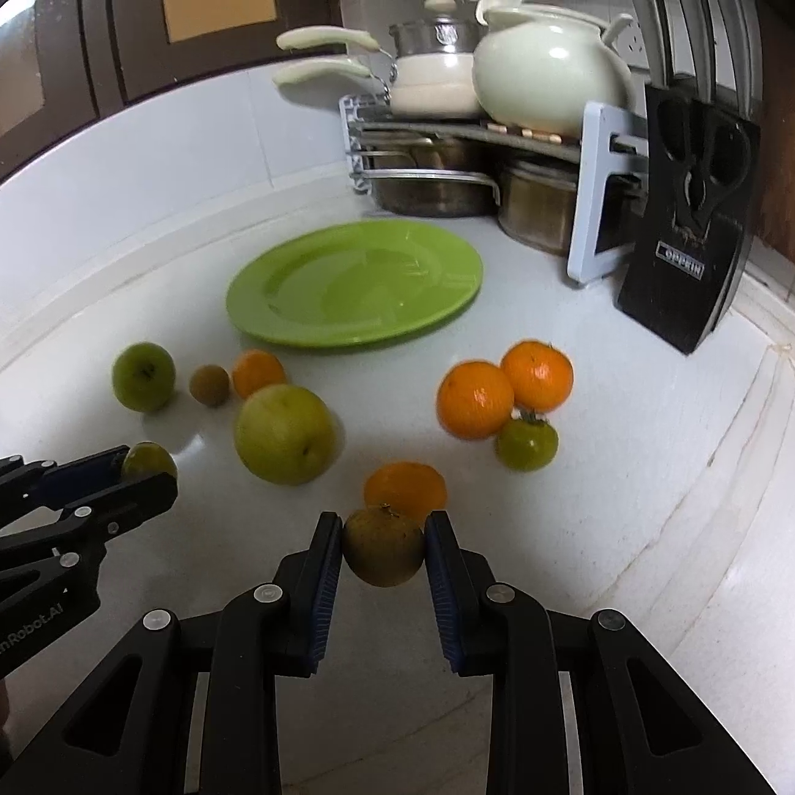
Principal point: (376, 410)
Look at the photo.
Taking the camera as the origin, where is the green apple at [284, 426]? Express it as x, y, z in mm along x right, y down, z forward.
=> (-43, 3, 161)
